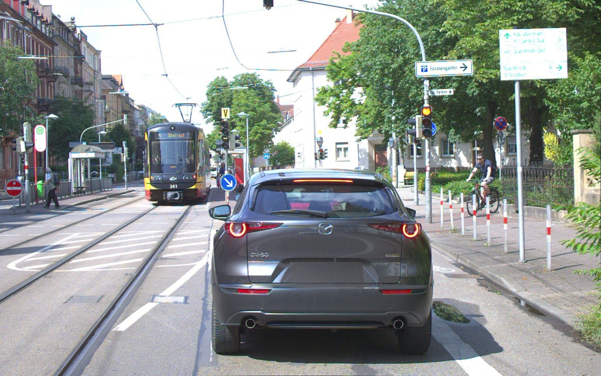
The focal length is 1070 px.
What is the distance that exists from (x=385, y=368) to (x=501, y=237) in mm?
13789

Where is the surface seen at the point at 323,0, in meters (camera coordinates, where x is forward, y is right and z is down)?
(28.00, 0.65, -4.76)

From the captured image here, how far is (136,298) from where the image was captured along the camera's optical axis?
41.5 ft

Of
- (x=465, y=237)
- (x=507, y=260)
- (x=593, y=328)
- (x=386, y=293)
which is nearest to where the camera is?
(x=386, y=293)

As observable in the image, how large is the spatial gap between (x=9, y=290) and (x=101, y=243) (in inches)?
337

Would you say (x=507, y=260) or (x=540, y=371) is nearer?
(x=540, y=371)

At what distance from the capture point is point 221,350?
862 cm

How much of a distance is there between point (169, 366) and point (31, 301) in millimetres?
4757

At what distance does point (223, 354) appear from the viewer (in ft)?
27.7

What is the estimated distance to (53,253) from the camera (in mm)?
19717

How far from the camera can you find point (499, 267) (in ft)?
53.4

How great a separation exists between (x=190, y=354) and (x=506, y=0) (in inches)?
1128

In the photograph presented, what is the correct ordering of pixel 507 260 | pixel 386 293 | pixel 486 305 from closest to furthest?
pixel 386 293
pixel 486 305
pixel 507 260

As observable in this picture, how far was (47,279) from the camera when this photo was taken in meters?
15.2

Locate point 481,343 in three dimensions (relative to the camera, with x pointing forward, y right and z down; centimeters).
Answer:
(984, 168, 145)

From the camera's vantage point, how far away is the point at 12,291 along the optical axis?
44.9ft

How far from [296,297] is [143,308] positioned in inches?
156

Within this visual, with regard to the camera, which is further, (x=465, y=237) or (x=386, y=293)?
(x=465, y=237)

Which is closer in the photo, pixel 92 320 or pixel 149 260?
pixel 92 320

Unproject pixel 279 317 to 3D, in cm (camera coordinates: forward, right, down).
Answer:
(806, -14, 100)

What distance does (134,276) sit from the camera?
1521cm

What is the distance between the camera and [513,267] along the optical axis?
16124 millimetres

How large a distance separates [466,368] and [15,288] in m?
7.50
